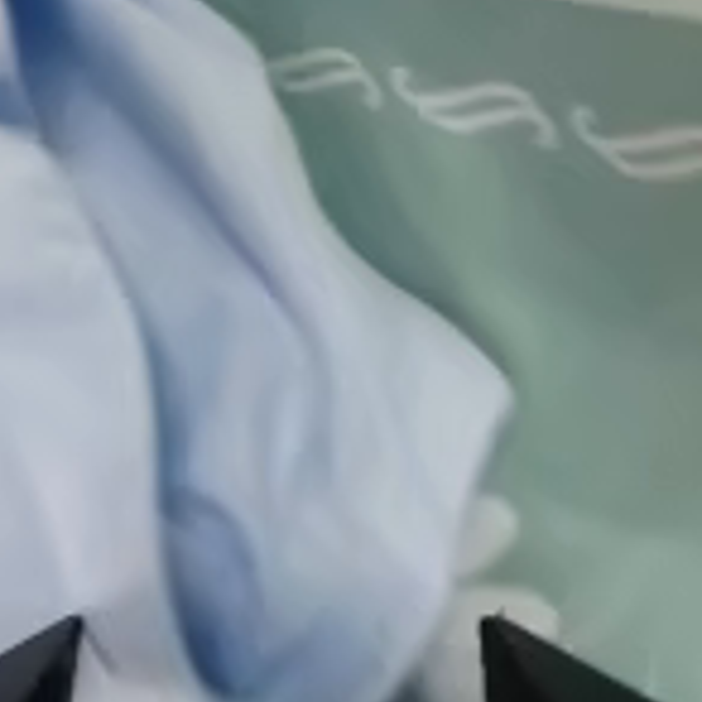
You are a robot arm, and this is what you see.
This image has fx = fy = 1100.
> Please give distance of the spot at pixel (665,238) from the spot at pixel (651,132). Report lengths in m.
0.017 metres
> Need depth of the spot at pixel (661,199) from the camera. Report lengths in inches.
7.1 inches
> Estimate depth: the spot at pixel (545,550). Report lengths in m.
0.209 metres
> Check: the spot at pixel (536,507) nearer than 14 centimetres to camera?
No
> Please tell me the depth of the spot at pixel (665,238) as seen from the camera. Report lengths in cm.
18.2 centimetres
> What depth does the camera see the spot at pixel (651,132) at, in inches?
7.1 inches
